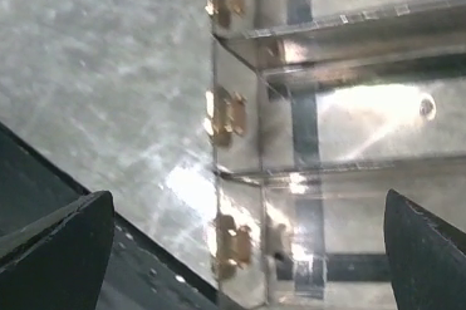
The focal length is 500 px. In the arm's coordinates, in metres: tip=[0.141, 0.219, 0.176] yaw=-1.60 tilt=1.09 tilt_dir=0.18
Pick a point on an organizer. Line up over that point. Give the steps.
Organizer: pixel (347, 97)
Spot straight below the gripper: (359, 218)
Offset right in the picture ~ -0.005 m
Offset up in the picture ~ 0.078 m
Picture right, in the arm's axes = (cos(yaw), sin(yaw)) = (cos(-1.60), sin(-1.60)) = (-0.029, -1.000)
Picture up, in the arm's axes = (-sin(yaw), cos(yaw)) = (1.000, -0.029)
Move = offset right * picture right + offset up * picture up = -0.005 * (-0.029, -1.000) + 0.078 * (1.000, -0.029) = (0.078, 0.003) m
Target = tip + move = (0.141, 0.219) + (0.078, 0.003) = (0.219, 0.222) m
Distance to move = sqrt(0.078**2 + 0.003**2) = 0.078 m
Lined up already (within 0.02 m)? 0.078 >= 0.02, so no
